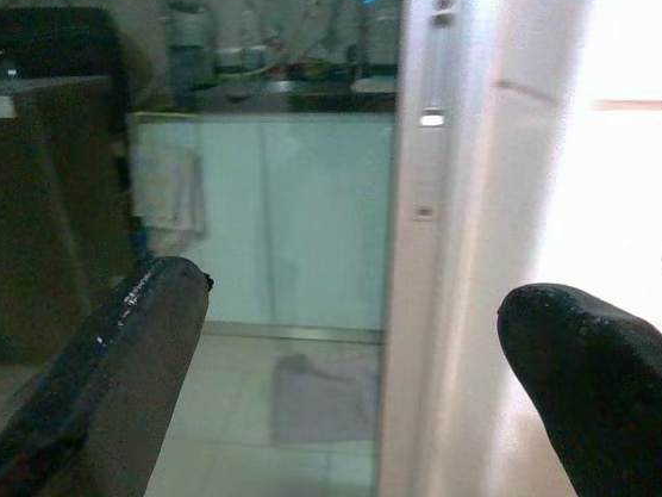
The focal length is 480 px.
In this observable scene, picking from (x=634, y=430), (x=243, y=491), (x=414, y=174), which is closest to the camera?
(x=634, y=430)

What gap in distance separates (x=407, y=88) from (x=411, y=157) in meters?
0.041

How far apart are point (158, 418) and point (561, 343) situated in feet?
0.218

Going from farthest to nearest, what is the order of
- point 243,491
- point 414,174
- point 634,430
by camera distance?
point 243,491
point 414,174
point 634,430

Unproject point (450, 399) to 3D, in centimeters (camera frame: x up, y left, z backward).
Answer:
(-10.3, -8.1, -32.9)

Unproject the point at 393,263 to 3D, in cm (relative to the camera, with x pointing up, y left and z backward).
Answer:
(-1.1, -4.3, -33.6)

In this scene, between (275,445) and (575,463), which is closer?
(575,463)

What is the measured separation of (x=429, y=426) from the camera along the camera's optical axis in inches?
13.91

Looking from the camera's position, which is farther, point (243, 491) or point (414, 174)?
point (243, 491)

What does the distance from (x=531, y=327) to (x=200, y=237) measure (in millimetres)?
1160

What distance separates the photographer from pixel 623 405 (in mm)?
68

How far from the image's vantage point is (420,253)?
320 mm

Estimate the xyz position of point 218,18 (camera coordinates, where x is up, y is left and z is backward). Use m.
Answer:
(0.488, 0.239, -1.020)

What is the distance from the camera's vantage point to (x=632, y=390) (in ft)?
0.222

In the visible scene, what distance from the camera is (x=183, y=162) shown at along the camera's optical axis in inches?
44.12

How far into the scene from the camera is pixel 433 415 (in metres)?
0.346

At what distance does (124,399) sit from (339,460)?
0.926 m

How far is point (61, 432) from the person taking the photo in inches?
2.07

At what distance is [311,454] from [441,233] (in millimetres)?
751

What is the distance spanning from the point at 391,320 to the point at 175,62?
36.10 inches

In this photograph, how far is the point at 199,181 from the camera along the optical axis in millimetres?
1139

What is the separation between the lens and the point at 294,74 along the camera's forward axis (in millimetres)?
1052

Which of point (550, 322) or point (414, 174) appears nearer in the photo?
point (550, 322)
